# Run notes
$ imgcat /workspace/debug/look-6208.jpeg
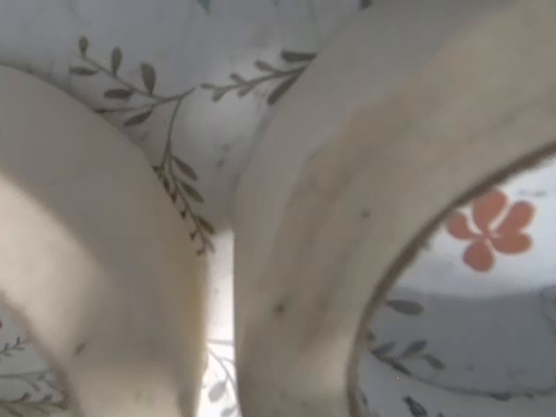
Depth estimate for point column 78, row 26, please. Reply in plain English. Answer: Around 10 centimetres.
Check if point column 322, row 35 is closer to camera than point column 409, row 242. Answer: No.
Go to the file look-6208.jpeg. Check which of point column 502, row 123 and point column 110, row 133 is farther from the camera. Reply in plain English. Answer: That would be point column 110, row 133.
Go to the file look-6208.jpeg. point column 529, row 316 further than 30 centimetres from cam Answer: No.
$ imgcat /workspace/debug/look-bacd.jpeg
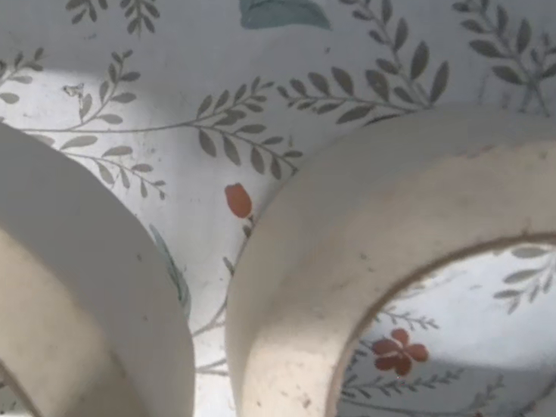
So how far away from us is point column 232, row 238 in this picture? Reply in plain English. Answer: Roughly 15 centimetres from the viewpoint.
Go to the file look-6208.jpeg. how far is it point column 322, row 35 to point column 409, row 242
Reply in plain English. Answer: Close to 4 centimetres.
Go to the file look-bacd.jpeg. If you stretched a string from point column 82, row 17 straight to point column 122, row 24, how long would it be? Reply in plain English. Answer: Roughly 1 centimetre in a straight line.
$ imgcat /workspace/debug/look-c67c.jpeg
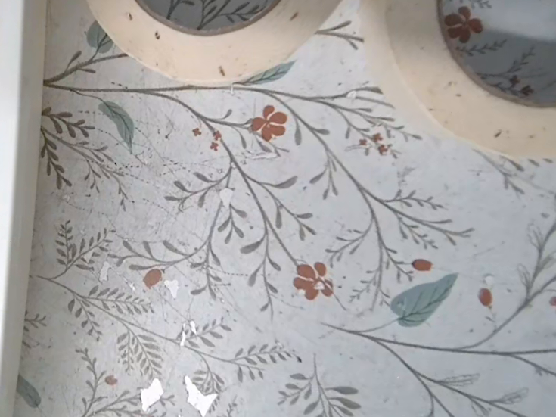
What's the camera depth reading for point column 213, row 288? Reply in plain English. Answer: I'd estimate 26 centimetres.
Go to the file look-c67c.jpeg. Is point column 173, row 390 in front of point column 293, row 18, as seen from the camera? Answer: No.
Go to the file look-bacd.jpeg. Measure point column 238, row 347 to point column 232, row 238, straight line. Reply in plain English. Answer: Just about 3 centimetres.
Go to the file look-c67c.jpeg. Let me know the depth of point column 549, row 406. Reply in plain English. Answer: Estimated at 29 centimetres.
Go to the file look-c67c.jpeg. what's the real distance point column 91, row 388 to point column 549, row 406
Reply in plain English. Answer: I'd say 22 centimetres.
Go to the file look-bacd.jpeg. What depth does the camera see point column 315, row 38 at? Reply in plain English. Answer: 13 centimetres from the camera.
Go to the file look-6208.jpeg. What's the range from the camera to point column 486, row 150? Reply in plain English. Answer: I'd estimate 8 centimetres.
